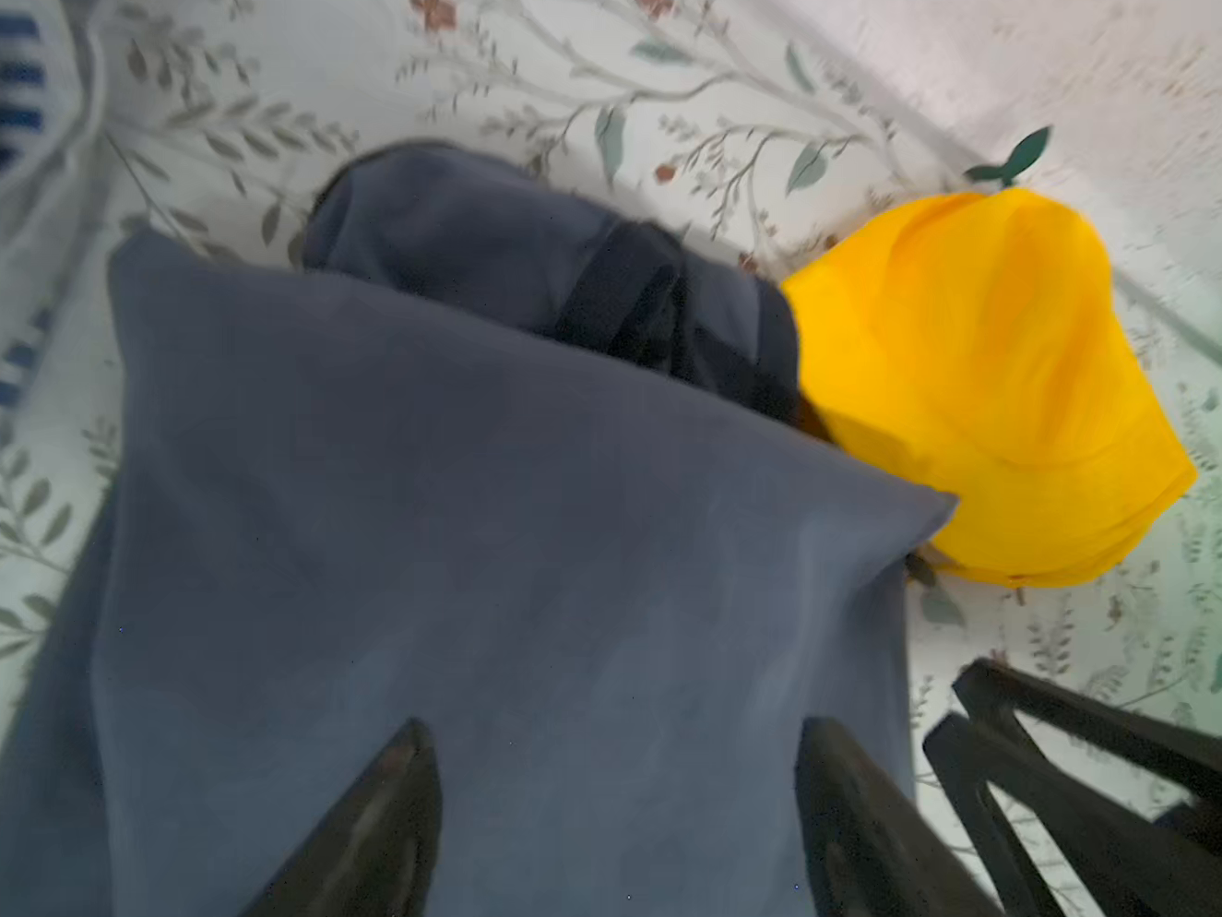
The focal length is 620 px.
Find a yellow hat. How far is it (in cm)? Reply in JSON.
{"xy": [971, 374], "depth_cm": 26.5}
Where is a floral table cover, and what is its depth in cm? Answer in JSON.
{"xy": [362, 1], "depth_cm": 19.6}
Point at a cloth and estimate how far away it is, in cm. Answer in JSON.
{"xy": [431, 220], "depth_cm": 16.7}
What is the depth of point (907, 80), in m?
0.32
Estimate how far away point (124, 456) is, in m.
0.14
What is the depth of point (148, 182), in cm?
16.4
